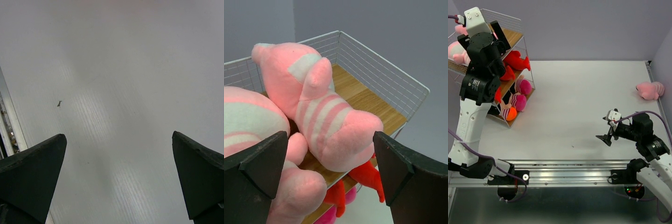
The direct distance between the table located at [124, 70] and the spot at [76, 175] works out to 0.214 m.
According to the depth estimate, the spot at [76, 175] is 0.297 m from the camera.
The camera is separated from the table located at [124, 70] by 0.369 m.
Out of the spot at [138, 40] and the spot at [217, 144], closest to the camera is the spot at [217, 144].
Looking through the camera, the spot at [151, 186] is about 0.306 m away.
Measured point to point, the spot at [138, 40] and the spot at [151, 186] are 0.295 m apart.
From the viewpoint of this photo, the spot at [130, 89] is 0.358 m away.
